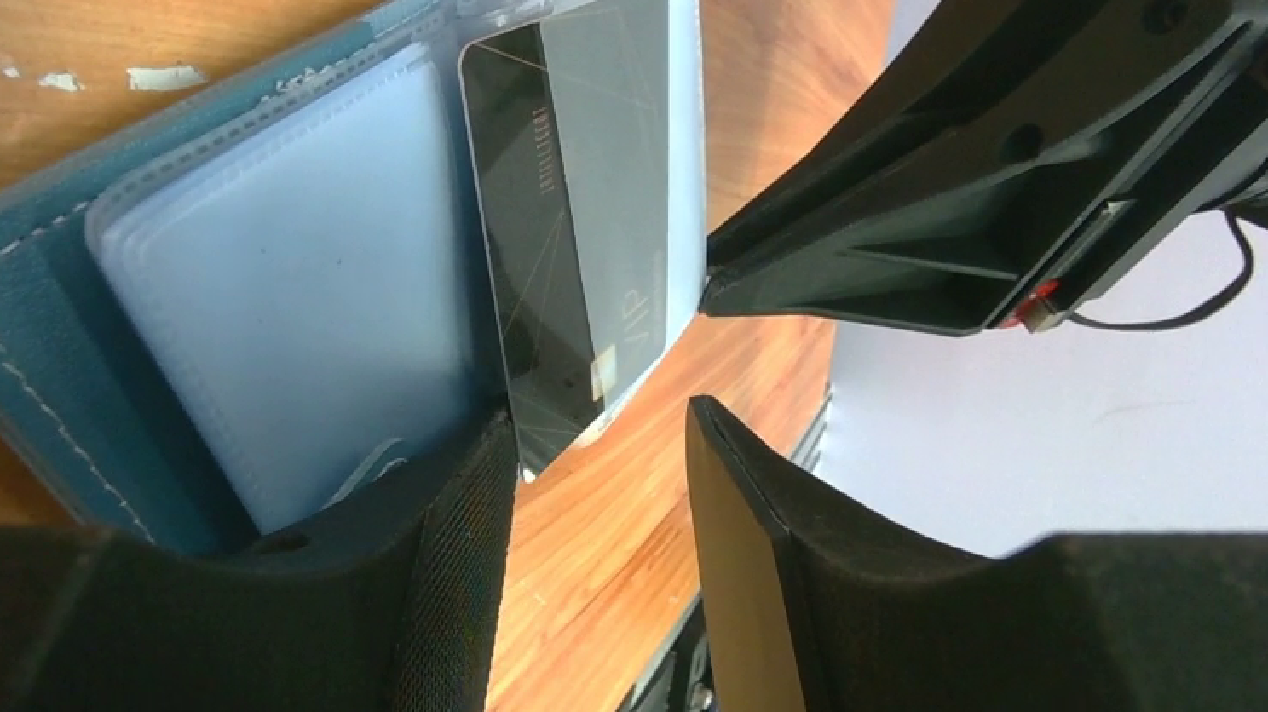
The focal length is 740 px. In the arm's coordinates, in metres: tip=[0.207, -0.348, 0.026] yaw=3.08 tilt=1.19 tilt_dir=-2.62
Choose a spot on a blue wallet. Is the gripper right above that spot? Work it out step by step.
Blue wallet: at (2, 300)
Going straight down, the gripper lands at: (574, 403)
Error right in the picture ≈ -0.089 m
Error up in the picture ≈ 0.046 m
Picture right, in the arm's axes = (cos(yaw), sin(yaw)) = (cos(3.08), sin(3.08)) = (-0.998, 0.062)
Picture up, in the arm's axes = (-sin(yaw), cos(yaw)) = (-0.062, -0.998)
Move = error right * picture right + error up * picture up = -0.089 * (-0.998, 0.062) + 0.046 * (-0.062, -0.998) = (0.086, -0.051) m
Goal = tip + move = (0.207, -0.348) + (0.086, -0.051) = (0.293, -0.399) m
Distance to move = sqrt(0.086^2 + (-0.051)^2) = 0.100 m
Lined up (within 0.02 m)? 0.100 >= 0.02, so no
